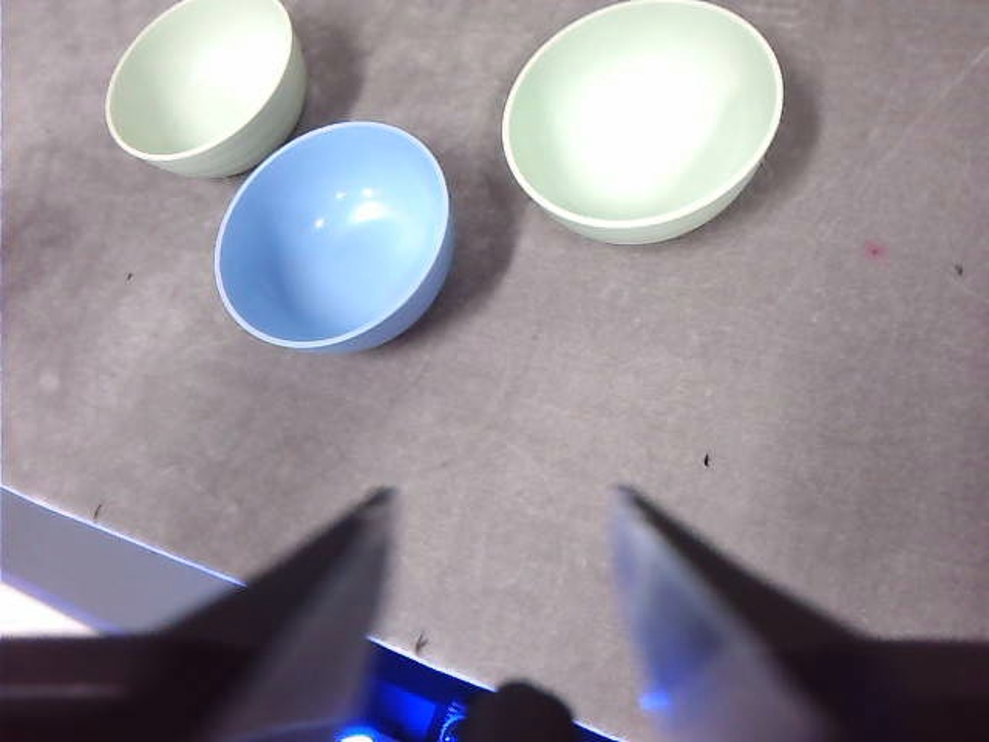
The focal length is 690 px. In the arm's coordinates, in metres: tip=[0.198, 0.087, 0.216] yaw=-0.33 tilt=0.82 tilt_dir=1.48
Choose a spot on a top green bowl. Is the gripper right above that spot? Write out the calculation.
Top green bowl: at (640, 122)
Spot straight below the gripper: (612, 609)
Gap right in the image ≈ 0.031 m
Gap up in the image ≈ 0.260 m
Image right, in the arm's axes = (cos(yaw), sin(yaw)) = (cos(-0.33), sin(-0.33)) = (0.946, -0.324)
Image up, in the arm's axes = (-sin(yaw), cos(yaw)) = (0.324, 0.946)
Move = gap right * image right + gap up * image up = 0.031 * (0.946, -0.324) + 0.260 * (0.324, 0.946) = (0.114, 0.236) m
New position = tip + move = (0.198, 0.087) + (0.114, 0.236) = (0.312, 0.323) m
Length of the move = sqrt(0.114^2 + 0.236^2) = 0.262 m
Lined up (within 0.02 m)? 0.262 >= 0.02, so no
